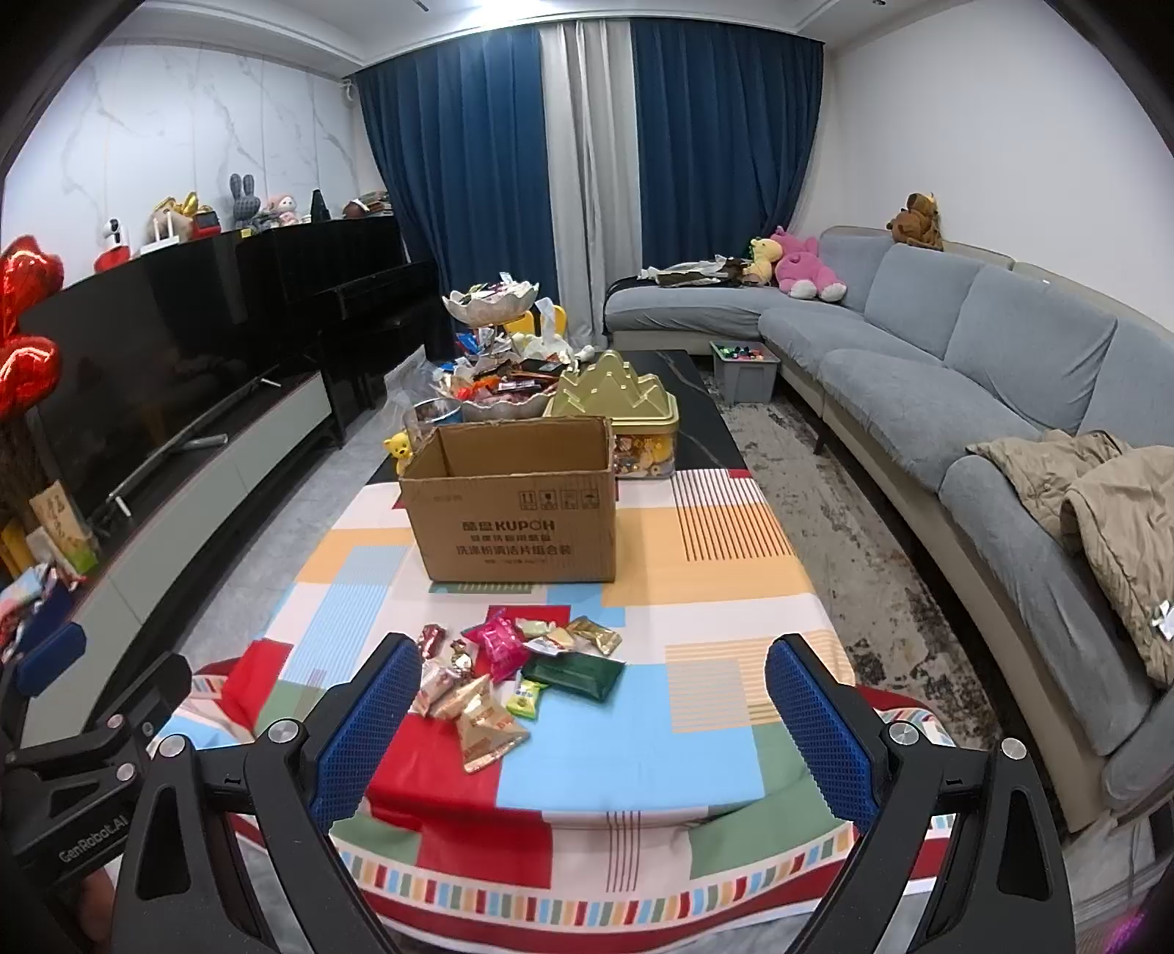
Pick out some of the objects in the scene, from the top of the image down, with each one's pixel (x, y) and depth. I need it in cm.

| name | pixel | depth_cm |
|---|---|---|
| pink plush toy | [800, 274] | 207.1 |
| gray storage bin | [737, 381] | 185.4 |
| clear plastic container | [643, 415] | 66.1 |
| yellow bear figurine | [398, 446] | 74.3 |
| brown cardboard box | [534, 500] | 45.8 |
| pink candy wrapper | [498, 638] | 43.2 |
| brown snack packet | [607, 640] | 45.4 |
| brown snack packet | [461, 663] | 42.7 |
| dark green snack packet | [593, 677] | 41.1 |
| brown snack packet | [436, 679] | 39.5 |
| yellow green candy packet | [523, 703] | 39.3 |
| brown snack packet | [454, 703] | 37.0 |
| brown snack packet | [486, 732] | 34.9 |

